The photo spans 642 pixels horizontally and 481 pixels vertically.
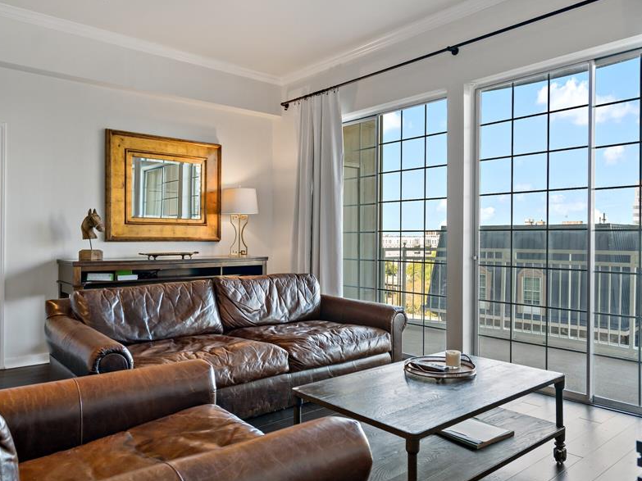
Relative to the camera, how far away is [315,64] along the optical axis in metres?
5.10

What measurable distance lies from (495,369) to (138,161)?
3.76 meters

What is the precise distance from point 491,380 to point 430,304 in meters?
1.95

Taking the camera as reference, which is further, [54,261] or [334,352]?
[54,261]

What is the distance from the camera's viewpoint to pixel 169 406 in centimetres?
184

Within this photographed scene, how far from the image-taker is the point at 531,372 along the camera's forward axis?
7.96 feet

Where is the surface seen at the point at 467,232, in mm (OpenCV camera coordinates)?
(1147, -65, 3876)

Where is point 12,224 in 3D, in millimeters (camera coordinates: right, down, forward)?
(-2552, -129, 4095)

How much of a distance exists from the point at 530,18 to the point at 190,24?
2.66 m

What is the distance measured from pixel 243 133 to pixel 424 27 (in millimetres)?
2329

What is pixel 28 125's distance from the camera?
4.16m

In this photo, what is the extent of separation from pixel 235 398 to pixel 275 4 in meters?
2.87

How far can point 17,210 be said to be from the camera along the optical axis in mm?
4118

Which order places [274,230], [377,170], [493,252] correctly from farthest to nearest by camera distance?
[274,230]
[377,170]
[493,252]

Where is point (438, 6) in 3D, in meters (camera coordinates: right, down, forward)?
(0.91, -1.82, 3.85)

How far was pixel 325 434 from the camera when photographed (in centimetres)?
122

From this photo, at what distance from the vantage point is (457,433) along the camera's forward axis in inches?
89.6

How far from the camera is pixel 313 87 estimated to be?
204 inches

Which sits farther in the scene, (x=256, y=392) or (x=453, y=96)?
(x=453, y=96)

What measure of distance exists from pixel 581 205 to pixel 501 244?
2.10 ft

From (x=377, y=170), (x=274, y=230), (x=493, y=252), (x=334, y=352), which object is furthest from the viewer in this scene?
(x=274, y=230)

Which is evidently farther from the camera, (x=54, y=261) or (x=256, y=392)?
(x=54, y=261)

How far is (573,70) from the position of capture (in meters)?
3.36
